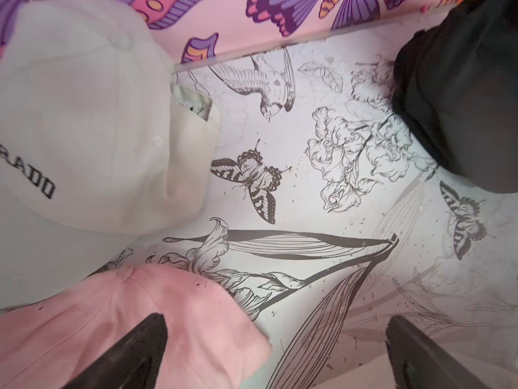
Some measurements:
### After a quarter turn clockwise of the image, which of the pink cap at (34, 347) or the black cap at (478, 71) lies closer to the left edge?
the pink cap

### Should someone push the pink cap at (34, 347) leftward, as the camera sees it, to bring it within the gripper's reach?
no

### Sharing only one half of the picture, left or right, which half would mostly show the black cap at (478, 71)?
right

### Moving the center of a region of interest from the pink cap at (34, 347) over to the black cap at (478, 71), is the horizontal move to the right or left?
right

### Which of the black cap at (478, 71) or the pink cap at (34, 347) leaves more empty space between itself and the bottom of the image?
the black cap

